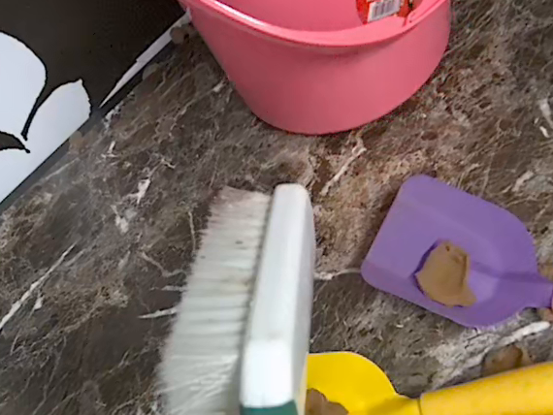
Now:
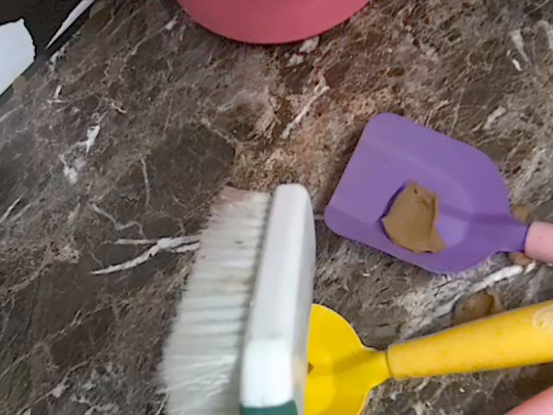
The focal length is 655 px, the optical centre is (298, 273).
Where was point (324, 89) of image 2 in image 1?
[361, 150]
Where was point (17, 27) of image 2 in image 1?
[76, 87]
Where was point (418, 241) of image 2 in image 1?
[450, 296]
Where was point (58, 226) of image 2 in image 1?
[109, 272]
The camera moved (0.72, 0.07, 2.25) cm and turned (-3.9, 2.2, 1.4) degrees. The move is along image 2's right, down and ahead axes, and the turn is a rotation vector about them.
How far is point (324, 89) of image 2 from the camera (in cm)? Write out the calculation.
In image 1: (361, 150)
Lens distortion: small, but non-square pixels can throw off triangulation
Depth ≈ 40.4 cm
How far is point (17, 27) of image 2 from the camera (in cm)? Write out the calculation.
In image 1: (76, 87)
Lens distortion: small, but non-square pixels can throw off triangulation
Depth ≈ 50.7 cm
